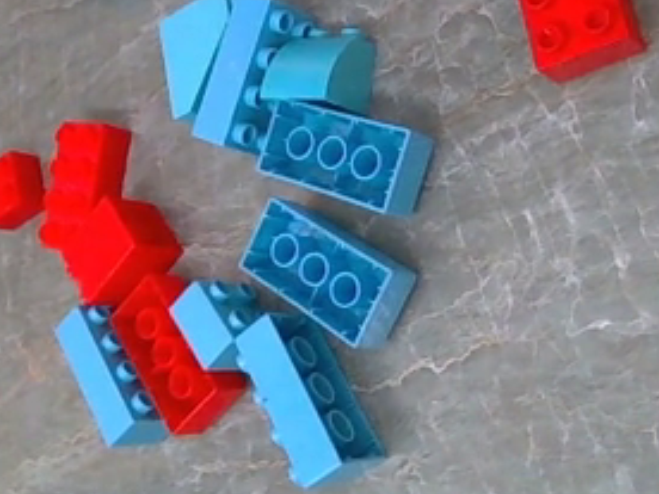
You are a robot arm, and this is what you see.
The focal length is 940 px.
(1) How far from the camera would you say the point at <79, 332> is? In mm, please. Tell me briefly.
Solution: Looks like 410 mm.
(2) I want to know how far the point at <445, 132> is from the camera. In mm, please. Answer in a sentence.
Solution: The camera is 355 mm from the point at <445, 132>.
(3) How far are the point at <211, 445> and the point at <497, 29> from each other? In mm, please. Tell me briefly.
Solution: 208 mm
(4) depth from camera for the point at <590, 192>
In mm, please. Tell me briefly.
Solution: Depth: 322 mm.
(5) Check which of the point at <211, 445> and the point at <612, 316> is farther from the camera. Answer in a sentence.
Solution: The point at <211, 445>, it's more distant.
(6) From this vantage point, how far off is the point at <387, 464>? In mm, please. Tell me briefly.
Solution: 354 mm from the camera.
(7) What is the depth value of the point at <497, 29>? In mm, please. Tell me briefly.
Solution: Roughly 347 mm from the viewpoint.
